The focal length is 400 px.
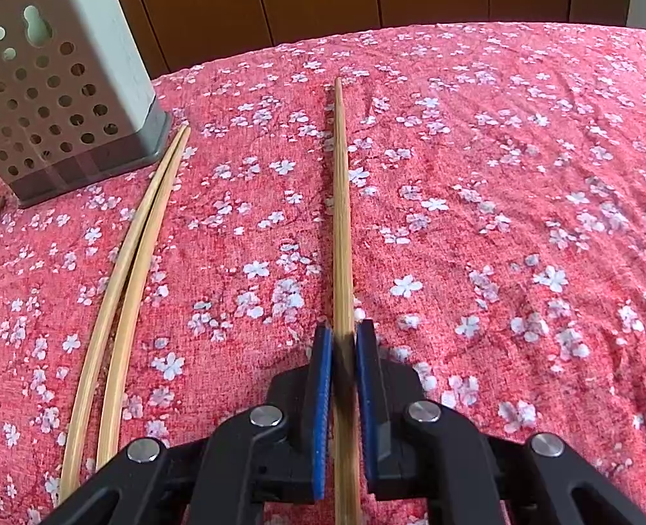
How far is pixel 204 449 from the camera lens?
0.248ft

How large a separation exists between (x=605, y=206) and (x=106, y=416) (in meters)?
0.225

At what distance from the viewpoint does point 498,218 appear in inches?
6.11

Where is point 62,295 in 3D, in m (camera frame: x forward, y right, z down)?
(0.171, -0.132, 0.019)

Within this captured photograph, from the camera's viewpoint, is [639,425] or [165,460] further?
[639,425]

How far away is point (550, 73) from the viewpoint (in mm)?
223

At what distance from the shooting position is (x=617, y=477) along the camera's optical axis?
8.4 centimetres

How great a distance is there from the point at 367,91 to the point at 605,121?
0.497ft

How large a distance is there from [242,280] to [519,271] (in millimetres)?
108

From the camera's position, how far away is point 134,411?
5.11 inches

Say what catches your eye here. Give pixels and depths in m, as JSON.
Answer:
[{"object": "perforated grey utensil holder", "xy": [42, 102], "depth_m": 0.176}]

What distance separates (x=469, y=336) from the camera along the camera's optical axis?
0.127 m

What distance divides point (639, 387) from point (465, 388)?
64 millimetres

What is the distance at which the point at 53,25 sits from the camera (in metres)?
0.141

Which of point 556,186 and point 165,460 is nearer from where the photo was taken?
point 165,460

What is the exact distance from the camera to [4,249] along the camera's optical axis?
0.682ft

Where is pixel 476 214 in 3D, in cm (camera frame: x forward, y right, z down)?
(15.9, 6.4, -2.0)

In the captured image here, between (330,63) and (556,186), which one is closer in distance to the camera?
(556,186)
